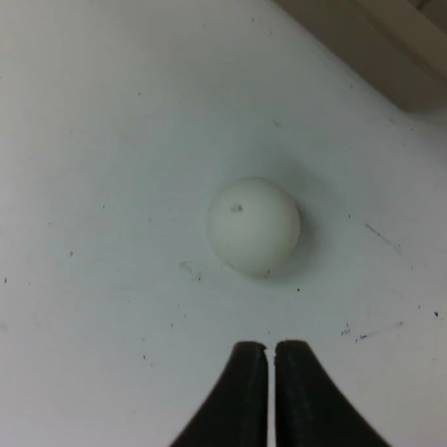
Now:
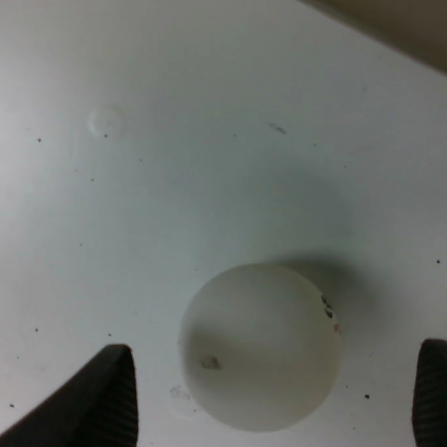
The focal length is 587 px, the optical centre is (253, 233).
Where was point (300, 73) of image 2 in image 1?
[289, 100]
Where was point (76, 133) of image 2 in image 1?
[159, 99]
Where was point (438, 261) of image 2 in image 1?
[348, 216]
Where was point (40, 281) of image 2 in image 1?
[114, 178]
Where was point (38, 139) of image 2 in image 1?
[136, 97]
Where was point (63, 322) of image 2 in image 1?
[122, 207]
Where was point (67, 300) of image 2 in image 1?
[128, 193]
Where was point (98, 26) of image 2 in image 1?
[186, 48]
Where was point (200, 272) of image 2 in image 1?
[214, 194]
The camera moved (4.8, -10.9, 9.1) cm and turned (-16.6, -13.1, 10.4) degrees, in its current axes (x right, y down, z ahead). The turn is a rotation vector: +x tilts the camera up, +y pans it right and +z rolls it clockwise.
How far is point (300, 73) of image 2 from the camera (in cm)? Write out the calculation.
Same point in image 1: (289, 100)
Lens distortion: small
With the camera's turn undone = (289, 100) rotated by (16.6, 13.1, -10.4) degrees = (395, -126)
Disparity in y = -126 - 73 = -199 px
Pixels from centre = -126 - 233 = -359 px
Depth = (focal length * move down - pixels from centre * move ahead) / disparity = (587 * (-10.9) - (-359) * 9.1) / (-199) = (-6398.3 - (-3266.9)) / (-199) = -3131.4 / (-199) = 15.7 cm
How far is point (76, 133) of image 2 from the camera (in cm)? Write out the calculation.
Same point in image 1: (159, 99)
Lens distortion: small
With the camera's turn undone = (159, 99) rotated by (16.6, 13.1, -10.4) degrees = (250, -85)
Disparity in y = -85 - 133 = -218 px
Pixels from centre = -85 - 233 = -318 px
Depth = (focal length * move down - pixels from centre * move ahead) / disparity = (587 * (-10.9) - (-318) * 9.1) / (-218) = (-6398.3 - (-2893.8)) / (-218) = -3504.5 / (-218) = 16.1 cm
